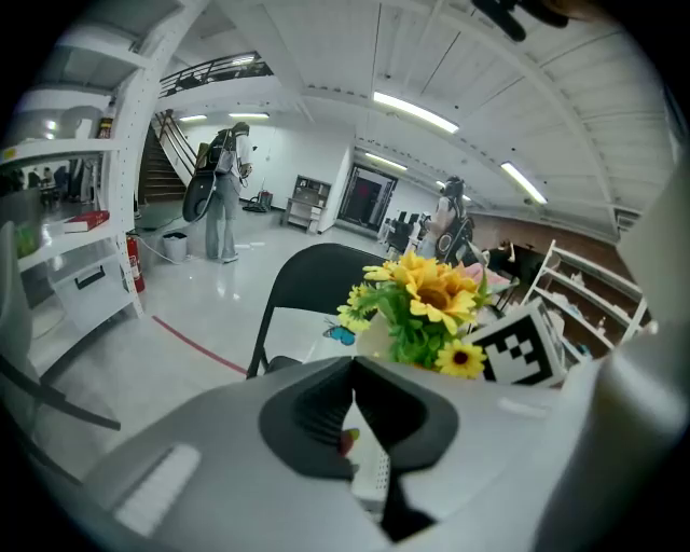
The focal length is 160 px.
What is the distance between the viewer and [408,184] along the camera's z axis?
5015 millimetres

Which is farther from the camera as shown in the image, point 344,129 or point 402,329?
point 344,129

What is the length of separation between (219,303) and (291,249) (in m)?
1.614

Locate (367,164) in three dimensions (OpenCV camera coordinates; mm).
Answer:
(592, -3794, 4930)

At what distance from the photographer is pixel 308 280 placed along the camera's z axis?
396mm

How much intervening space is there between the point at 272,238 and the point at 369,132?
3.477 m

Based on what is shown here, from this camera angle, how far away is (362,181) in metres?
5.202

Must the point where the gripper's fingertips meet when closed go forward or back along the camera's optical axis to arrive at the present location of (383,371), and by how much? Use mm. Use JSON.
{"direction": "back", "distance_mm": 38}

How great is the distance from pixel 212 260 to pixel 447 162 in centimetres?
506.9

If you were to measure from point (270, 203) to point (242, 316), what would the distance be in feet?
11.866

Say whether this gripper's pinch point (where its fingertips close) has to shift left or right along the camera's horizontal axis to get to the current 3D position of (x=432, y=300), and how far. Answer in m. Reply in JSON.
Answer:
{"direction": "right", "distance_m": 0.082}

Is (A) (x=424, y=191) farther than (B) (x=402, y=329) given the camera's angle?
Yes

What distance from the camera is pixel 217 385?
1.898 ft

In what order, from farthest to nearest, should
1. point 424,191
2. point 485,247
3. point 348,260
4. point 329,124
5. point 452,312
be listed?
point 424,191 > point 485,247 > point 329,124 > point 348,260 > point 452,312

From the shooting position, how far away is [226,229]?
1469mm

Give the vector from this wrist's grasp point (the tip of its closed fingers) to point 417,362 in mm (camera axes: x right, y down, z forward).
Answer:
(57, 31, 27)

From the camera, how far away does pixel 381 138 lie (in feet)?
11.113

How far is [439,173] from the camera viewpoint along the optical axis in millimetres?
3993

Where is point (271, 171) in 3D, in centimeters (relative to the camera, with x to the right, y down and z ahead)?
(-197.2, -258.6, 344.4)

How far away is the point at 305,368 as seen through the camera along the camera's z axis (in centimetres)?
7.5

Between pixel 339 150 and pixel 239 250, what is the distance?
10.642 ft

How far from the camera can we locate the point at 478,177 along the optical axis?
310.6cm

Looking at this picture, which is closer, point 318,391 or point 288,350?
point 318,391

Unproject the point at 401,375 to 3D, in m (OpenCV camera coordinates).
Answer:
(0.025, 0.049, 0.070)

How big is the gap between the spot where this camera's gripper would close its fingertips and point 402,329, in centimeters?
5.2

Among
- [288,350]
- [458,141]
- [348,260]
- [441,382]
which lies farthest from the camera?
[458,141]

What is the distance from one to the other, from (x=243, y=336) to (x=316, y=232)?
3.409m
